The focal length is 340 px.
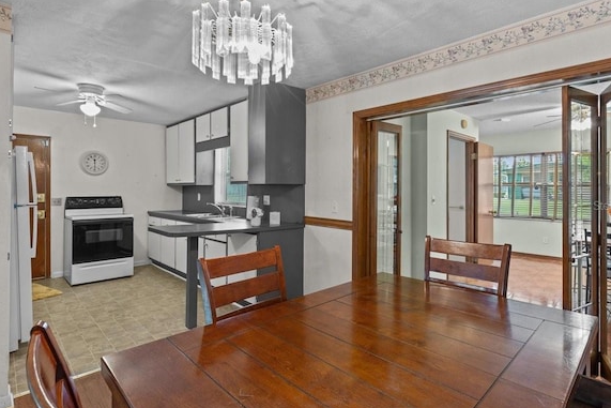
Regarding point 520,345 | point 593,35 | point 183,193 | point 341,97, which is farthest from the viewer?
point 183,193

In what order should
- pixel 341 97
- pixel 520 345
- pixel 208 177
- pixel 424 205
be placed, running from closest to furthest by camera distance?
pixel 520 345
pixel 341 97
pixel 424 205
pixel 208 177

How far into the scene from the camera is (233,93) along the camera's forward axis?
12.3 ft

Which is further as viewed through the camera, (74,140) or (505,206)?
(505,206)

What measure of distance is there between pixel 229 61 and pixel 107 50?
1504mm

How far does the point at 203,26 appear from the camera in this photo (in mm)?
1446

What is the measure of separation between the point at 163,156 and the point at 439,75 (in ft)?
15.3

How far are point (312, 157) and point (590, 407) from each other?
112 inches

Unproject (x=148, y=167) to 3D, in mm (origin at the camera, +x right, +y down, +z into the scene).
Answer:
(-2576, -595, 5587)

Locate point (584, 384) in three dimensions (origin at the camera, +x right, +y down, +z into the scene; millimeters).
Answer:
(858, 556, 1050)

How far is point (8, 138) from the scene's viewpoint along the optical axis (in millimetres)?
1976

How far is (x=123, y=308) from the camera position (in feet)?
11.7

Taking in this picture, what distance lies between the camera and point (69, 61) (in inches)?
110

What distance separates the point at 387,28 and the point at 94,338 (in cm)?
328

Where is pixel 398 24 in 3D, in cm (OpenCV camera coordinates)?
(58, -112, 214)

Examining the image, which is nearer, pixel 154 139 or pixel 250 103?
pixel 250 103

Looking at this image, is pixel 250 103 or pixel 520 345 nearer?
pixel 520 345

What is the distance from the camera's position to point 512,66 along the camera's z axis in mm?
2177

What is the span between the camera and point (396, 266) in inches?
146

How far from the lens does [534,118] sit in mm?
4897

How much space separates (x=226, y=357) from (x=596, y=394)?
111 centimetres

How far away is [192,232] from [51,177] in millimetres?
3360

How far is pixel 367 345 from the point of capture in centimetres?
108
